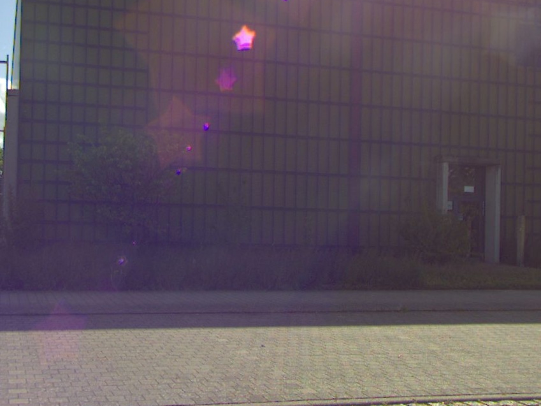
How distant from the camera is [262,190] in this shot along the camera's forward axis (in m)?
21.3

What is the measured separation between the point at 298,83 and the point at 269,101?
48.6 inches

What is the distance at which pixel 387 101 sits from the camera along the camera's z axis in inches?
916

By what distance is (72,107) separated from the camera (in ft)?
61.3

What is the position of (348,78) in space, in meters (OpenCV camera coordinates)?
(2.57, -4.14, 22.74)

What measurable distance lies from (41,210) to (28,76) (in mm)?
3927

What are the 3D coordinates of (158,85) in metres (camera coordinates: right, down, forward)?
(-3.56, -3.61, 19.87)

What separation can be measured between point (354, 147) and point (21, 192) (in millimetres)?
12195

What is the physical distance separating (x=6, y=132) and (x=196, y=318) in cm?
1370

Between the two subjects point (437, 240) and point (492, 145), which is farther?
point (492, 145)

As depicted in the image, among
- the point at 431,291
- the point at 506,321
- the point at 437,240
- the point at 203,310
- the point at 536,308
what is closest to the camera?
the point at 203,310

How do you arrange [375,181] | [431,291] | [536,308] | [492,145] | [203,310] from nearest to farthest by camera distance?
[203,310] < [536,308] < [431,291] < [375,181] < [492,145]

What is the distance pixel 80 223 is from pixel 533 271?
40.1 ft

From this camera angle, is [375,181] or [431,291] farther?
[375,181]

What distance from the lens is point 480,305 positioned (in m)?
11.2

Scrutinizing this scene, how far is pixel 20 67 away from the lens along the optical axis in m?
18.1

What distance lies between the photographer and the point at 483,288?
44.3 feet

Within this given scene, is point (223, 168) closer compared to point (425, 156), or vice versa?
point (223, 168)

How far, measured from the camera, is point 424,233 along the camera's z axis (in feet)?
65.2

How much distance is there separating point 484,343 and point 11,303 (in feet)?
20.4

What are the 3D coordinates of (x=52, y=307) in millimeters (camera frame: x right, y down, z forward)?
(-3096, 1442, 8564)

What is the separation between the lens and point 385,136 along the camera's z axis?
2328 cm

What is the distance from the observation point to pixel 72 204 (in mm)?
18624
